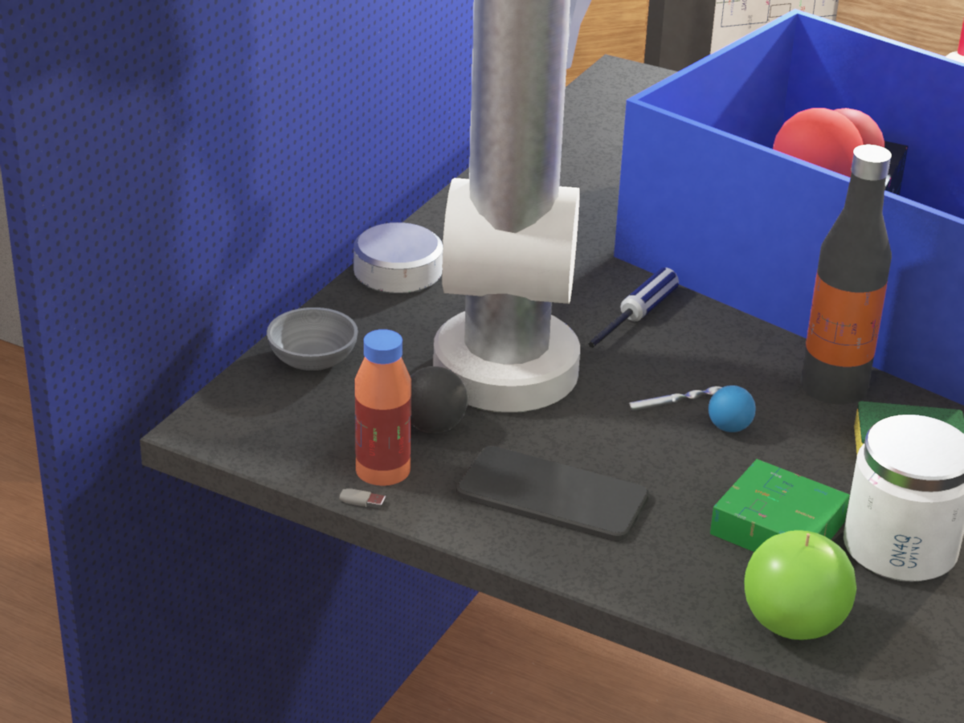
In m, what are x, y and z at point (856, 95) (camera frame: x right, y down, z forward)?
(0.389, -0.276, 1.902)

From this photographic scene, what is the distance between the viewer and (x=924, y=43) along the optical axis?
4.145 meters

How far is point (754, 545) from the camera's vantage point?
143.2 centimetres

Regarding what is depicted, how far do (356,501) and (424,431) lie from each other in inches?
4.23

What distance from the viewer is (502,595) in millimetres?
1420

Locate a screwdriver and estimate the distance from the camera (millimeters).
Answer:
[642, 300], 1703 millimeters

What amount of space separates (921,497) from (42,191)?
2.386 feet

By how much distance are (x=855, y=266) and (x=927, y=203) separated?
405mm

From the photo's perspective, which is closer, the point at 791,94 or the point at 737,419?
the point at 737,419

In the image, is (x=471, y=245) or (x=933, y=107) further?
(x=933, y=107)

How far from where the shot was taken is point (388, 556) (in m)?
1.461

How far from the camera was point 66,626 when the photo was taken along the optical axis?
5.595ft

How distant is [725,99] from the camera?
6.086ft

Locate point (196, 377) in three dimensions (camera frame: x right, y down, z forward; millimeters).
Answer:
(-274, 15, 1761)

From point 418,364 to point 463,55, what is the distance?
56.0 centimetres

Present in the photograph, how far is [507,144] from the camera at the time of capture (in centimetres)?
146.5

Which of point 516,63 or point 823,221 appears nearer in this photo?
point 516,63

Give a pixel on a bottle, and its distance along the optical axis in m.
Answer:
(382, 411), 1.453 m

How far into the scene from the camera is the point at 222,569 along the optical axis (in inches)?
75.57
